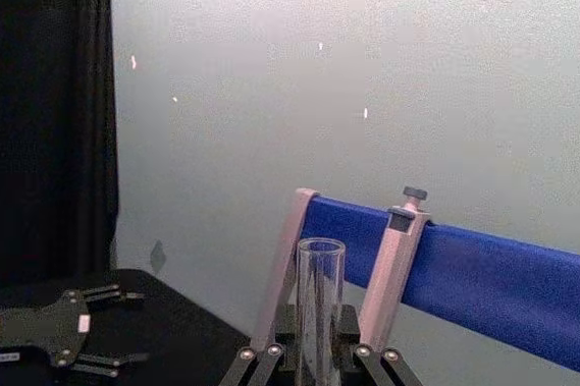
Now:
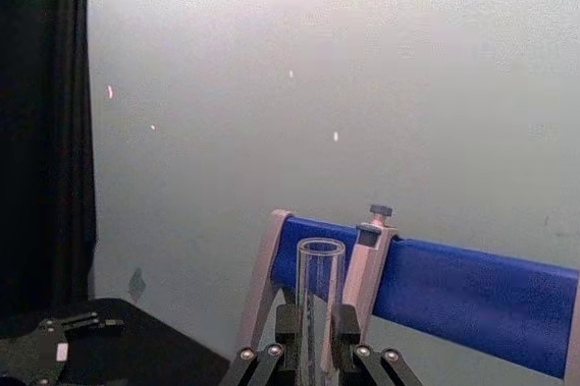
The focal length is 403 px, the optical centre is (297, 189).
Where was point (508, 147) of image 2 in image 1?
[552, 131]
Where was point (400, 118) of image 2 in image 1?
[434, 98]
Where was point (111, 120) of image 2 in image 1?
[134, 92]
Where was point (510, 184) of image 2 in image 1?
[551, 172]
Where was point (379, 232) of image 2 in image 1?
[412, 217]
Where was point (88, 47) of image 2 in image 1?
[111, 16]
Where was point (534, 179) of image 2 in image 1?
[579, 167]
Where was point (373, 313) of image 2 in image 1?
[402, 301]
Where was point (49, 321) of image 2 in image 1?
[71, 292]
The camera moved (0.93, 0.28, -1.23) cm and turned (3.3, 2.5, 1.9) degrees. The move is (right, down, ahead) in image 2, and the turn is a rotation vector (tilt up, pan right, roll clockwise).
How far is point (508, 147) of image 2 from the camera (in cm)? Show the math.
In image 1: (552, 131)
Lens distortion: small
With the camera's turn undone = (552, 131) rotated by (-3.3, -2.5, -1.9) degrees = (525, 148)
Shift in x = 525 - 508 = 17 px
Pixels from centre = 525 - 297 = 228 px
Depth = (focal length × move right - pixels from centre × move ahead) / shift = (403 × 0.93 - 228 × (-1.23)) / 17 = (374.79 - (-280.44)) / 17 = 655.23 / 17 = 38.5 cm
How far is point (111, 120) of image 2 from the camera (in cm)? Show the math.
In image 1: (134, 92)
Lens distortion: small
With the camera's turn undone = (134, 92) rotated by (-3.3, -2.5, -1.9) degrees = (112, 120)
Shift in x = 112 - 111 = 1 px, too small to triangulate
Estimated depth ≈ 89.0 cm
